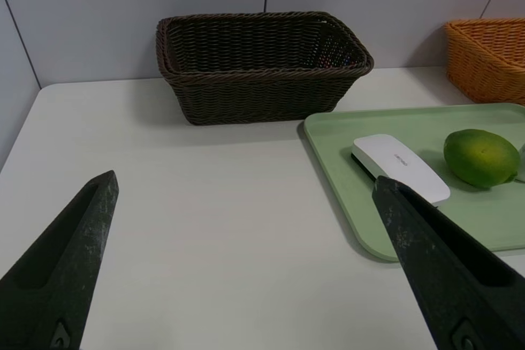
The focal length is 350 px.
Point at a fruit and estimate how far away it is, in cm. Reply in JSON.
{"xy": [481, 156], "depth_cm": 39.9}
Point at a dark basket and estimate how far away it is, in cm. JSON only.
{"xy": [288, 79], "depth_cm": 45.2}
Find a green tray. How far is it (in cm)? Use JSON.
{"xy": [507, 214], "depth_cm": 40.4}
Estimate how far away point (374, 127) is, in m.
0.525
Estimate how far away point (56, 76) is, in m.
0.610
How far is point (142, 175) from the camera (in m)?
0.453
